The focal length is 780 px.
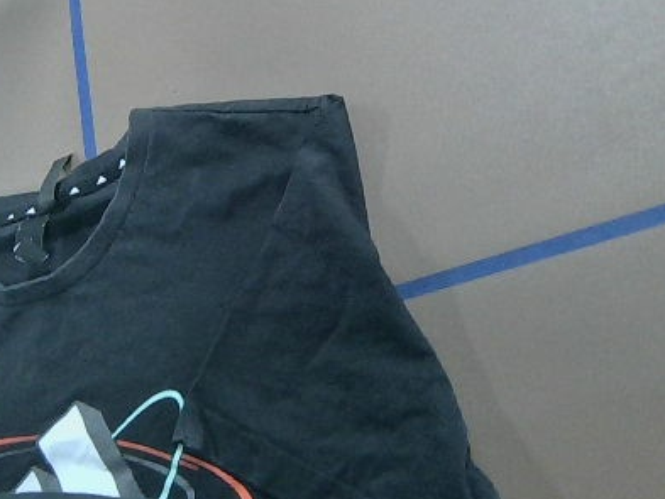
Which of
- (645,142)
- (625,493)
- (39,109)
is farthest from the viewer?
(39,109)

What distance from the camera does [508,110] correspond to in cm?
45.6

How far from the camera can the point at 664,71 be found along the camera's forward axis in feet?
1.418

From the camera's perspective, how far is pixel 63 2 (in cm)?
60.2

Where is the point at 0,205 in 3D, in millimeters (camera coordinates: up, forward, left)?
(32, 558, 243)

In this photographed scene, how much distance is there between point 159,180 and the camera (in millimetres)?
515

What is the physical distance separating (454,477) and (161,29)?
369 mm

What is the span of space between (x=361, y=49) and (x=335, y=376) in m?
0.208

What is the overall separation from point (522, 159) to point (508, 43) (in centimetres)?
7.4

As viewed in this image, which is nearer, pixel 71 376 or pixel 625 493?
pixel 625 493

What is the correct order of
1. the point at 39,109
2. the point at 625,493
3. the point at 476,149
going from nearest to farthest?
the point at 625,493, the point at 476,149, the point at 39,109

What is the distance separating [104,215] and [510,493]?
0.304 metres

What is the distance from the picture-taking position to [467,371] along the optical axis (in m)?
0.427

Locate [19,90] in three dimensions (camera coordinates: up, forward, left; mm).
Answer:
(124, 594, 244)

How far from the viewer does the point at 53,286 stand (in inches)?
20.43

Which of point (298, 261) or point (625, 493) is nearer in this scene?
point (625, 493)

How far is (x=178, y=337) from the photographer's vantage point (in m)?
0.482

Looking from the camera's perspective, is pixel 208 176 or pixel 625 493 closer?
pixel 625 493

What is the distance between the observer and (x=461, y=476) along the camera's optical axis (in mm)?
400

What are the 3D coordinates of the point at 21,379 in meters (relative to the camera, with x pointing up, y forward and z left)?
(-0.087, 0.512, 0.208)

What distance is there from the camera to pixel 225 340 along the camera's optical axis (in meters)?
0.468

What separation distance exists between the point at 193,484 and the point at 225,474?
22 millimetres

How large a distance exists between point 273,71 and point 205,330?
0.585 ft
